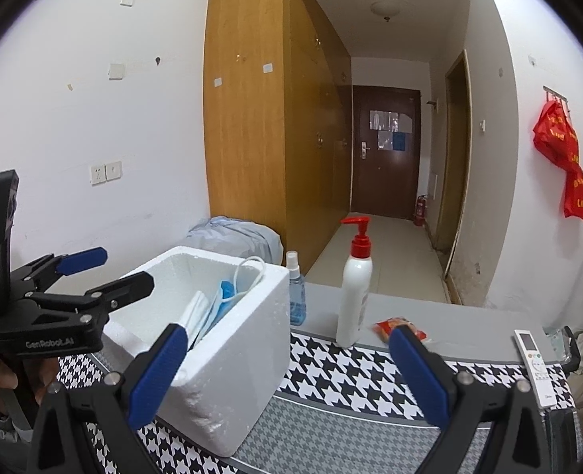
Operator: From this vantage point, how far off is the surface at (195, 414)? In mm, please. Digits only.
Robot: 136
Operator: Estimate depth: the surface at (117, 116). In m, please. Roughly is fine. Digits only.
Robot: 0.87
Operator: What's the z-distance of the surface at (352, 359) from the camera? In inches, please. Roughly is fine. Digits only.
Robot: 13
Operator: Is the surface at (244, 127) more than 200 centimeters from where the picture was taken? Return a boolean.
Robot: false
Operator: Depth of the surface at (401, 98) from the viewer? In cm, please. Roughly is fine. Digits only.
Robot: 296
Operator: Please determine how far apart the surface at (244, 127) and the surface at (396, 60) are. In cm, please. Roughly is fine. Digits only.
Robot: 310
